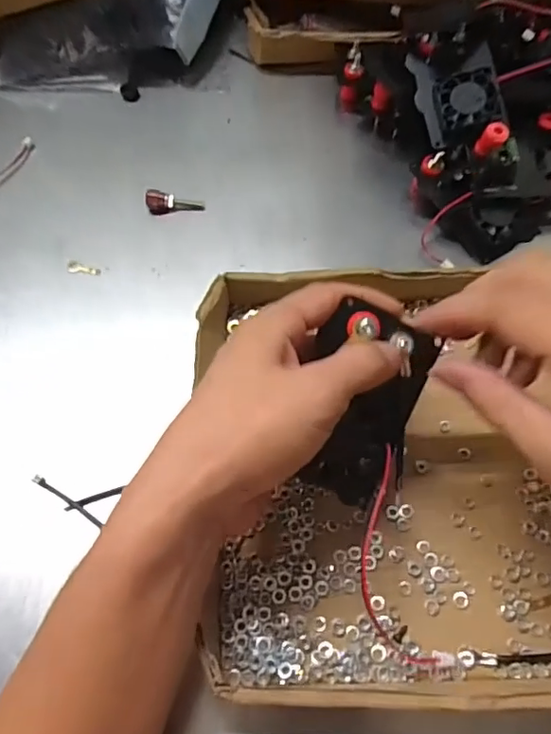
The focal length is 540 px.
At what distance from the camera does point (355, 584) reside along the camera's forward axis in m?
0.276

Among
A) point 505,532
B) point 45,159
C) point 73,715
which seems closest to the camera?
point 73,715

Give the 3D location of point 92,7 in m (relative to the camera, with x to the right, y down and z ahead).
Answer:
(-0.151, -0.298, 0.448)

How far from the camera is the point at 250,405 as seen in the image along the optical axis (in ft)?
0.668

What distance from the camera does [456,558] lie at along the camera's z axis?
0.282 metres

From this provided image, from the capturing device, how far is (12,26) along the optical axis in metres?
0.452

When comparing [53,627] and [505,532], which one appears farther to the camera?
[505,532]

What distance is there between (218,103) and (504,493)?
1.263ft

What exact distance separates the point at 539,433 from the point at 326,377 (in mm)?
85

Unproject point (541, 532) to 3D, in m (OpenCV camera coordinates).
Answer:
(0.140, 0.087, 0.286)

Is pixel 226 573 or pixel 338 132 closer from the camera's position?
pixel 226 573

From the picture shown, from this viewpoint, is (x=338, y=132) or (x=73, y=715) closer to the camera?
(x=73, y=715)

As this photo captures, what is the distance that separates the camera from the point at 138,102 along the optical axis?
0.473 m

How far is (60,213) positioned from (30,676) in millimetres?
321

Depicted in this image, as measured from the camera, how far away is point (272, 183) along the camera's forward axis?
1.363 feet

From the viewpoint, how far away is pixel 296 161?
42.8 centimetres

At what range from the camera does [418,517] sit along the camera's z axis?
292mm

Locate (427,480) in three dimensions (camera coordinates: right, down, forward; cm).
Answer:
(8.5, 6.3, 30.2)

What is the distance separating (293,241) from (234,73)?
20.4 cm

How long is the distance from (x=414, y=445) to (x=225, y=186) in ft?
0.793

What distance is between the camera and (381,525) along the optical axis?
0.947 ft

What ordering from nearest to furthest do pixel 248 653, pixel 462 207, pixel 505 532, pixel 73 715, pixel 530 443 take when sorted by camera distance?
pixel 73 715 → pixel 530 443 → pixel 248 653 → pixel 505 532 → pixel 462 207

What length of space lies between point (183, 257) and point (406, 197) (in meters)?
0.176
